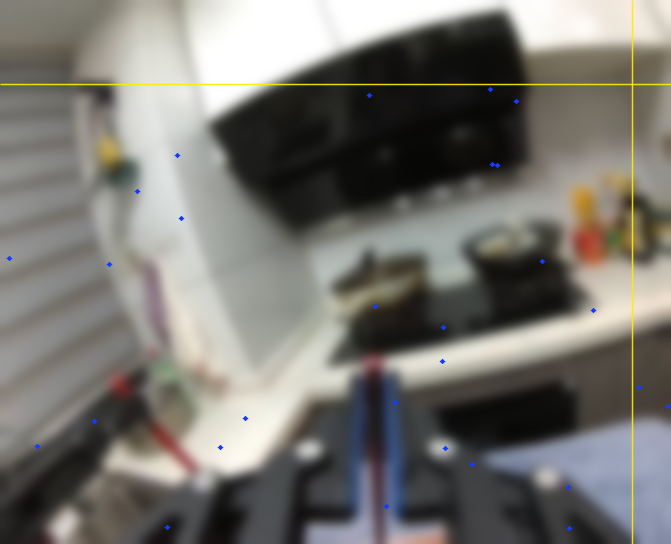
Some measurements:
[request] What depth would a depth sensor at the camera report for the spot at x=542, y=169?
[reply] I'd estimate 103.4 cm.
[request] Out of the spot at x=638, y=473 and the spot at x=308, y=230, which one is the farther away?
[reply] The spot at x=308, y=230, it's more distant.
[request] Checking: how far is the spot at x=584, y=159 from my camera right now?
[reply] Looks like 96.4 cm.
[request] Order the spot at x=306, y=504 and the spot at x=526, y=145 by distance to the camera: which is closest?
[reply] The spot at x=306, y=504 is closer to the camera.
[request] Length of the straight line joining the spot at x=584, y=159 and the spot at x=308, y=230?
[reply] My estimate is 112.2 cm.
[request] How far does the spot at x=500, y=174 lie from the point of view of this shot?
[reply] The depth is 103.9 cm.
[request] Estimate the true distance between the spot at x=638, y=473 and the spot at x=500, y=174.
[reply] I get 100.7 cm.
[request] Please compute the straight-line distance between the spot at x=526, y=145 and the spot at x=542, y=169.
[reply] About 17.3 cm apart.
